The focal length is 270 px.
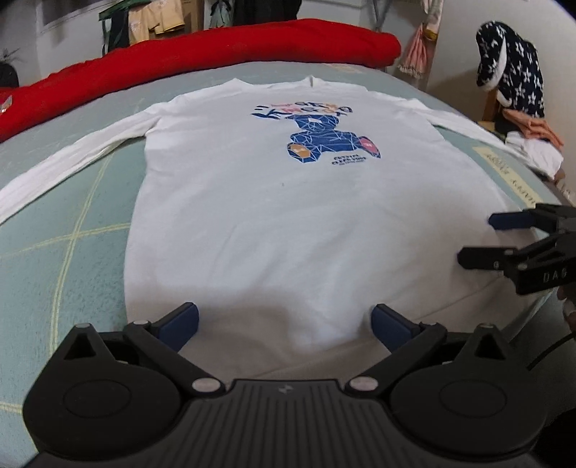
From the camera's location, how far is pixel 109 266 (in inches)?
6.35

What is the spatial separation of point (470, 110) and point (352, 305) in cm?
182.6

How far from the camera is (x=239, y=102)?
367mm

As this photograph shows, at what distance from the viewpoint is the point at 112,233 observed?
7.22 inches

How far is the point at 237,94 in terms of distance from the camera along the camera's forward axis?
0.400m

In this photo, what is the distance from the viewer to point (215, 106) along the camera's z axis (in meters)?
0.355

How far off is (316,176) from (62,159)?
0.348 metres

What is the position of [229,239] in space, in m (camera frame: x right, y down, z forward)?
(-0.039, -0.003, 0.182)

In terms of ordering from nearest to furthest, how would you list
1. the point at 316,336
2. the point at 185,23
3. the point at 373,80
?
the point at 316,336
the point at 373,80
the point at 185,23

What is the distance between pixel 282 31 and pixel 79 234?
81.4 centimetres

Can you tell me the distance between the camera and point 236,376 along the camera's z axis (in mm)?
123

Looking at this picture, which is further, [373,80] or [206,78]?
[373,80]

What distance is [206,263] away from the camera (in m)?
0.168

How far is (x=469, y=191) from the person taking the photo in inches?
10.05

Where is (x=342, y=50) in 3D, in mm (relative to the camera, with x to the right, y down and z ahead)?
(186, -633, 703)

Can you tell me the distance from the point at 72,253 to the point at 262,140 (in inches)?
8.69

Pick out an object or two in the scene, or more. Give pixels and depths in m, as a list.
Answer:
- shirt [288,223]: 0.195 m

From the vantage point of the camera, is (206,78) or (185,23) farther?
(185,23)
